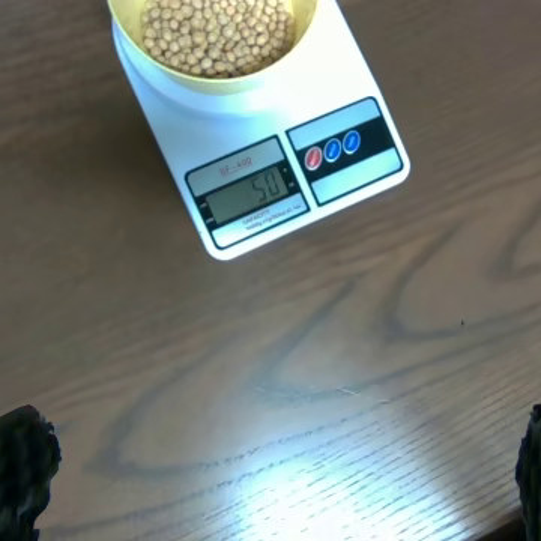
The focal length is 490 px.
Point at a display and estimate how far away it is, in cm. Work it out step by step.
Pixel: (260, 190)
Opposite edges: (210, 211), (283, 179)
Size in the image = sqrt((283 - 210)^2 + (211 - 179)^2) = 80 px
Physical size: about 5.2 cm
Distance from the camera = focal length * physical size / size in the image = 490 * 5.2 / 80 = 31.9 cm
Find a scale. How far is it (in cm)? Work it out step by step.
Pixel: (280, 151)
Opposite edges: (161, 147), (361, 57)
Size in the image = sqrt((361 - 161)^2 + (147 - 57)^2) = 219 px
Physical size: about 14.9 cm
Distance from the camera = focal length * physical size / size in the image = 490 * 14.9 / 219 = 33.3 cm
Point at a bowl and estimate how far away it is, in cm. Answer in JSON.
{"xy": [206, 83], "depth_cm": 26.9}
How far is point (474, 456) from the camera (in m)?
0.337
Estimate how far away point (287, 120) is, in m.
0.325
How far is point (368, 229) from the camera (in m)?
0.346
